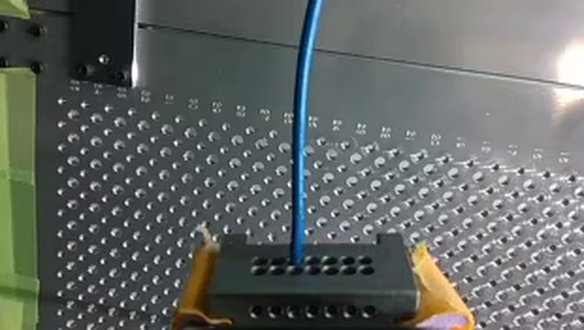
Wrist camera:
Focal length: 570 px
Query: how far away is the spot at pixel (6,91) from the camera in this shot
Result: 0.487 m
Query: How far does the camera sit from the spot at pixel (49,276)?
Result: 0.528 m
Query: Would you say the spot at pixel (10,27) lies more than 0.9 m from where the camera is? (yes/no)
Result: no
